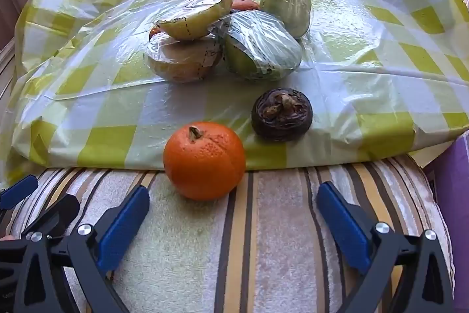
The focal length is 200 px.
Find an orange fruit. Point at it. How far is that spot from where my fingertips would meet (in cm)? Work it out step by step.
Where the fingertips would meet: at (235, 186), depth ≈ 12.9 cm
Orange fruit: at (204, 157), depth ≈ 9.4 cm
Forward = object depth − fingertip depth = 9.4 − 12.9 = -3.5 cm
Right of the fingertips ≈ -1.5 cm
Down from the fingertips ≈ -2.4 cm
Total distance = √(forward² + right² + down²) = √((-3.5)² + (-1.5)² + (-2.4)²) = 4.5 cm
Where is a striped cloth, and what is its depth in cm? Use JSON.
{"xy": [251, 264], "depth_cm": 8.2}
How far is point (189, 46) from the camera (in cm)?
14.6
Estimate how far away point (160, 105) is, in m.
0.161
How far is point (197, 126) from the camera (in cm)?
10.5
